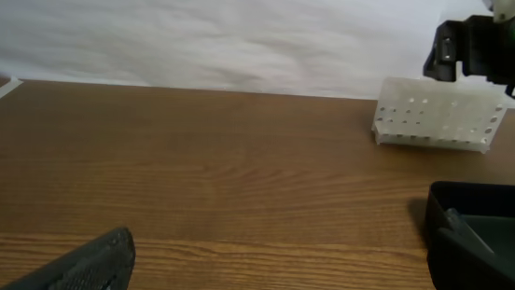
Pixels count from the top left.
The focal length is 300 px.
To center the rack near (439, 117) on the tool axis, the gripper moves 9.2 inches right and 4.1 inches down.
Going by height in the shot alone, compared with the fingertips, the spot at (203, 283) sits lower.
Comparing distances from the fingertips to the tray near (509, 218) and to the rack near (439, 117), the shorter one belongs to the tray.
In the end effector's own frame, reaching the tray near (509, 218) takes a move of 10.4 inches right, 6.6 inches down and 8.2 inches forward.
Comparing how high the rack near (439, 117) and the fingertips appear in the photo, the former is higher.
